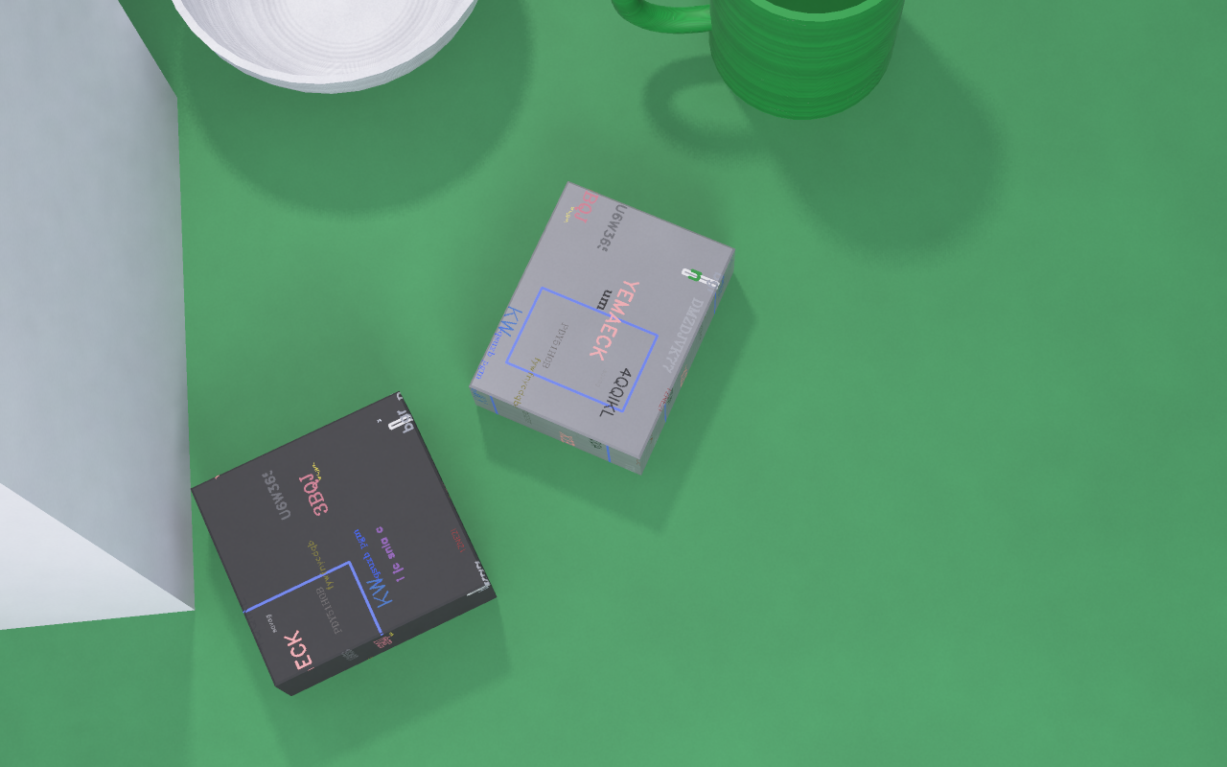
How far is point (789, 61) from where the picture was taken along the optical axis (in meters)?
0.678

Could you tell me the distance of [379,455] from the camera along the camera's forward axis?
0.663 m

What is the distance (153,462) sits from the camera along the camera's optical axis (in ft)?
2.111

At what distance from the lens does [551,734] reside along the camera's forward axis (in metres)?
0.664

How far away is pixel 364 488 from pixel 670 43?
21.3cm

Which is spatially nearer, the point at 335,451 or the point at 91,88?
the point at 91,88

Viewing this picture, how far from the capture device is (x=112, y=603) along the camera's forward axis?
2.145 ft

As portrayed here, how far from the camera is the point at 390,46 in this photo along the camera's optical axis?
28.85 inches

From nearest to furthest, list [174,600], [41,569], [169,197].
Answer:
[41,569] → [174,600] → [169,197]

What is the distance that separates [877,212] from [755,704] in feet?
0.619

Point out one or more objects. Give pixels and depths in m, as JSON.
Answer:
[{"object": "box", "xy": [603, 327], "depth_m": 0.677}]

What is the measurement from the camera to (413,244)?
716mm

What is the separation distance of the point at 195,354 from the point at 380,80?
123 millimetres

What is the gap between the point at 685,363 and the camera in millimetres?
680

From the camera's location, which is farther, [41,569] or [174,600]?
[174,600]

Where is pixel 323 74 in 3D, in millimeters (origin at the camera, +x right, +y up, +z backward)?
(-110, 117, -723)

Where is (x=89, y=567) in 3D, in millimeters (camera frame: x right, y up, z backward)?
(-163, -57, -594)

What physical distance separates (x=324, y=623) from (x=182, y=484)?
0.079 metres
